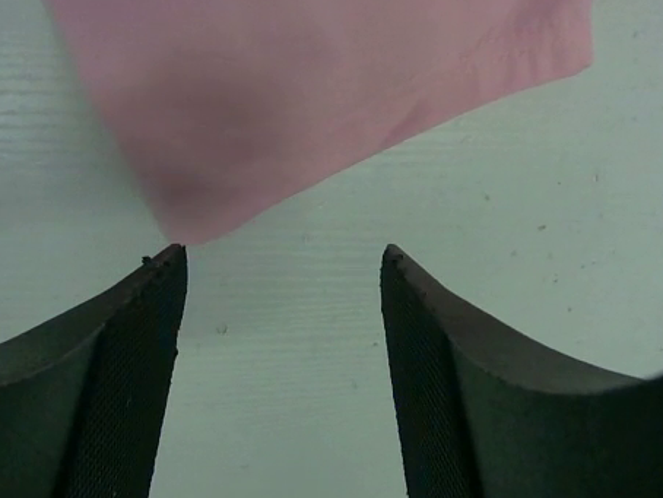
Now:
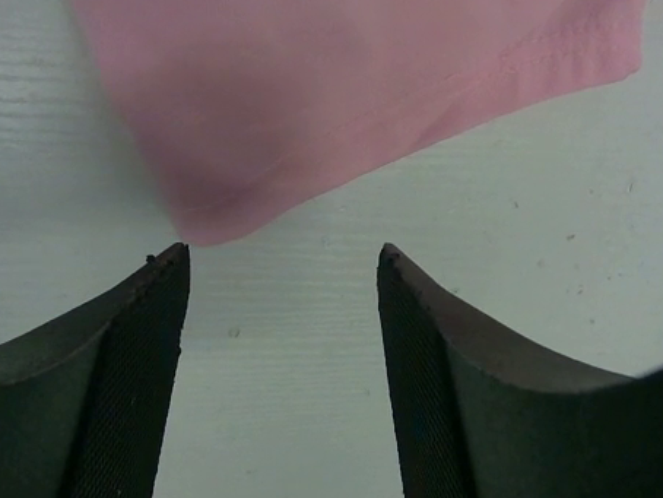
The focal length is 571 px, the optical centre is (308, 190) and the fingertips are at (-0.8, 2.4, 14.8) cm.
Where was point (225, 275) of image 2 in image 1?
[210, 273]
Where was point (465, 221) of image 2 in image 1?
[438, 215]
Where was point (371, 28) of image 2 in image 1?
[337, 34]
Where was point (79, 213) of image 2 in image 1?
[70, 218]
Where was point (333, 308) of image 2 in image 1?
[316, 303]
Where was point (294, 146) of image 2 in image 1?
[270, 148]
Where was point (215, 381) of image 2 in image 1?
[205, 378]
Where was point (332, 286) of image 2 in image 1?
[314, 282]
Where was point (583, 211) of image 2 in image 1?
[552, 201]
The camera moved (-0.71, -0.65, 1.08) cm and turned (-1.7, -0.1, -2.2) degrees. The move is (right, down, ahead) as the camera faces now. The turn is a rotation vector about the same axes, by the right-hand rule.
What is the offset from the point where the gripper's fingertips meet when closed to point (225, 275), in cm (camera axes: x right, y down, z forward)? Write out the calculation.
In image 1: (210, 273)
Lens distortion: small
Corrected for the turn = (210, 273) rotated by (1.7, 0.1, 2.2) degrees = (209, 252)
Parallax in y = 252 - 275 = -23 px
Pixels from centre = 252 - 190 = 62 px
Depth = (focal length · move down - pixels from centre · move ahead) / parallax = (571 · (-0.65) - 62 · 1.08) / (-23) = (-371.15 - 66.96) / (-23) = -438.11 / (-23) = 19.0 cm
Right of the camera = (x - centre x) · depth / focal length = (225 - 308) · 19.0 / 571 = -2.8 cm
Down from the camera = (y - centre y) · depth / focal length = (275 - 190) · 19.0 / 571 = 2.8 cm
From the fingertips = (right, down, depth) - fingertips = (-2.8, 2.8, 19.0) - (-0.8, 2.4, 14.8) = (-2.0, 0.4, 4.2) cm
Between the fingers? no
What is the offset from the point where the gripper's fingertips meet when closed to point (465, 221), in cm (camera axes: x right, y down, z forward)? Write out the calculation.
In image 1: (438, 215)
Lens distortion: small
Corrected for the turn = (438, 215) rotated by (1.7, 0.1, 2.2) degrees = (438, 203)
Parallax in x = 438 - 465 = -27 px
Pixels from centre = 438 - 308 = 130 px
Depth = (focal length · move right - pixels from centre · move ahead) / parallax = (571 · (-0.71) - 130 · 1.08) / (-27) = (-405.41 - 140.4) / (-27) = -545.81 / (-27) = 20.2 cm
Right of the camera = (x - centre x) · depth / focal length = (465 - 308) · 20.2 / 571 = 5.6 cm
Down from the camera = (y - centre y) · depth / focal length = (221 - 190) · 20.2 / 571 = 1.1 cm
From the fingertips = (right, down, depth) - fingertips = (5.6, 1.1, 20.2) - (-0.8, 2.4, 14.8) = (6.4, -1.3, 5.4) cm
Between the fingers? no
